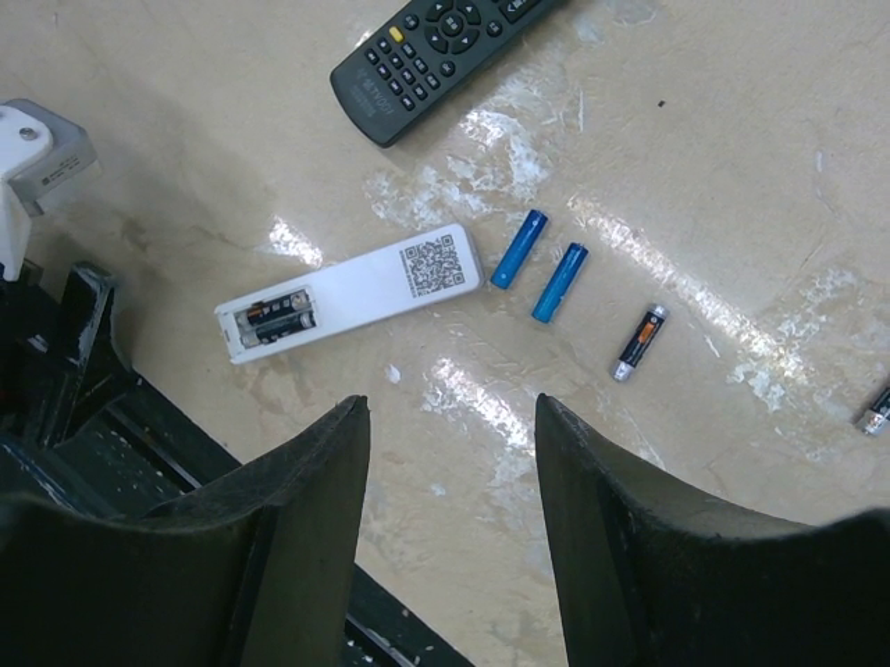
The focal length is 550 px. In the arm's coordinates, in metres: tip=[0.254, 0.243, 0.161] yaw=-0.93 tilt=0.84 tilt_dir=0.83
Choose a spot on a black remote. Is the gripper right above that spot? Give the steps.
Black remote: at (431, 47)
Where the gripper would land: (508, 360)
Offset right in the picture ≈ -0.034 m
Offset up in the picture ≈ 0.153 m
Picture right, in the arm's axes = (cos(yaw), sin(yaw)) = (cos(-0.93), sin(-0.93)) = (0.598, -0.802)
Picture up, in the arm's axes = (-sin(yaw), cos(yaw)) = (0.802, 0.598)
Move = offset right · picture right + offset up · picture up = -0.034 · (0.598, -0.802) + 0.153 · (0.802, 0.598) = (0.102, 0.119) m
New position = tip + move = (0.254, 0.243) + (0.102, 0.119) = (0.356, 0.362) m
Length of the move = √(0.102² + 0.119²) = 0.157 m
Lined up (within 0.02 m)? 0.157 ≥ 0.02, so no
